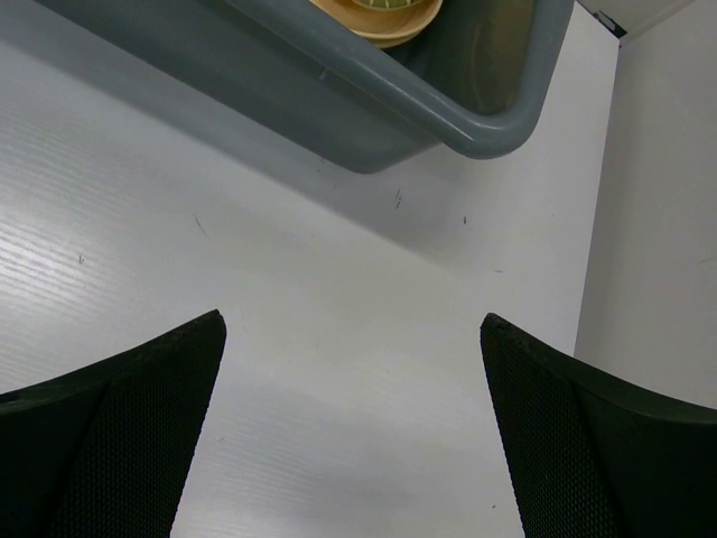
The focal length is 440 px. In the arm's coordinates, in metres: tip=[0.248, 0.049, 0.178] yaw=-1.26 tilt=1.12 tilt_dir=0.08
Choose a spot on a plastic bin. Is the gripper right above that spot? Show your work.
Plastic bin: at (464, 86)
Going straight down, the gripper lands at: (257, 338)
Offset right in the picture ≈ 0.124 m
Offset up in the picture ≈ 0.180 m
Picture right, in the arm's axes = (cos(yaw), sin(yaw)) = (cos(-1.26), sin(-1.26)) = (0.306, -0.952)
Picture up, in the arm's axes = (-sin(yaw), cos(yaw)) = (0.952, 0.306)
Move = offset right × picture right + offset up × picture up = 0.124 × (0.306, -0.952) + 0.180 × (0.952, 0.306) = (0.209, -0.063) m
New position = tip + move = (0.248, 0.049) + (0.209, -0.063) = (0.457, -0.014) m
Length of the move = √(0.209² + (-0.063)²) = 0.218 m
Lined up (within 0.02 m)? 0.218 ≥ 0.02, so no
